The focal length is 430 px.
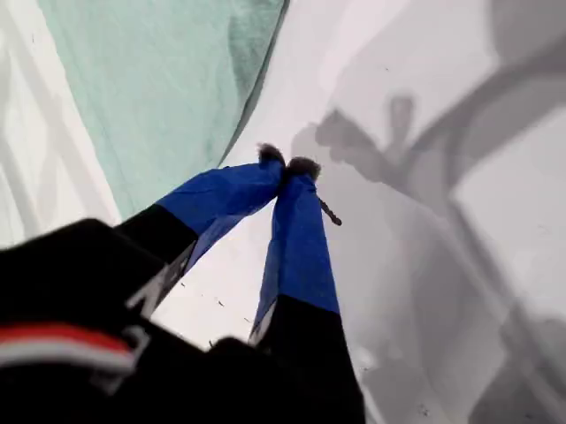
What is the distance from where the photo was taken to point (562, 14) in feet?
0.351

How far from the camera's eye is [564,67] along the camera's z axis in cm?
11.0
